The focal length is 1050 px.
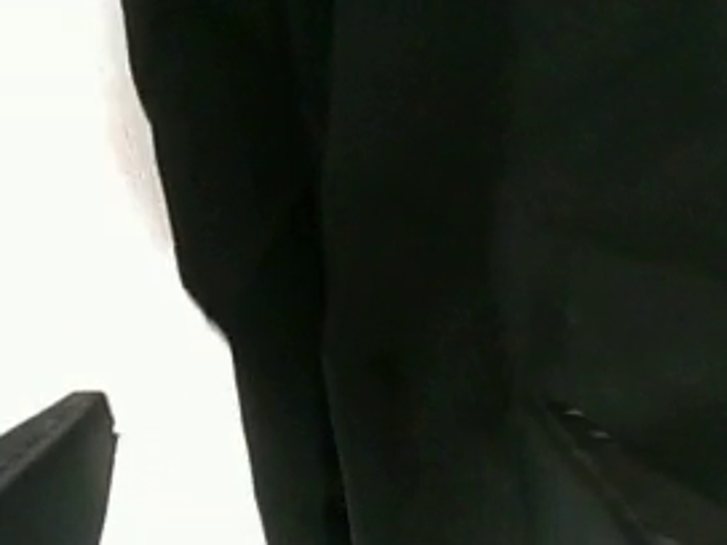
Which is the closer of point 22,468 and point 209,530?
point 22,468

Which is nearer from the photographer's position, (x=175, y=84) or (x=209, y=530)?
(x=175, y=84)

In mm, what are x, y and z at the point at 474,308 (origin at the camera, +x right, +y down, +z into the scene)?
(19, 6, 176)

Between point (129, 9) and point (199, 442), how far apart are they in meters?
0.078

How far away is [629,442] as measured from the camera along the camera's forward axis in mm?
180

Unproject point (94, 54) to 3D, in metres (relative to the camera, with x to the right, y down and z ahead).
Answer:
(-0.043, -0.035, 0.168)

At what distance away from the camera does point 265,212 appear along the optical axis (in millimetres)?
174

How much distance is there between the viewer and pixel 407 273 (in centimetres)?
17.5

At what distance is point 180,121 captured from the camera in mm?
168

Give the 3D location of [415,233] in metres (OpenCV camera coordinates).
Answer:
(0.009, -0.006, 0.172)

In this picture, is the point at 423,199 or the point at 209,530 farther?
the point at 209,530

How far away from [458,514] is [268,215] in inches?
2.47

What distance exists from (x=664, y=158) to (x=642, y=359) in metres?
0.034

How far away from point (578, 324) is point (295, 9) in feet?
0.228

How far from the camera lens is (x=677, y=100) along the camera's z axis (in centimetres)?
16.5

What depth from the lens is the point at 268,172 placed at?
17.2 centimetres

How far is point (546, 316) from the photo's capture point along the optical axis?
0.176m

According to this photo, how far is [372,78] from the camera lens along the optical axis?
163 mm

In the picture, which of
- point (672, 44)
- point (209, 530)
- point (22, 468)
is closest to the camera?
point (22, 468)

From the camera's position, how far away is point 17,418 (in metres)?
0.188

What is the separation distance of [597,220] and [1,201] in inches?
3.89

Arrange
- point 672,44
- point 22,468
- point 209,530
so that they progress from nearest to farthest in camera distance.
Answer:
point 22,468 < point 672,44 < point 209,530

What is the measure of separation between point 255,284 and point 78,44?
4.8 centimetres
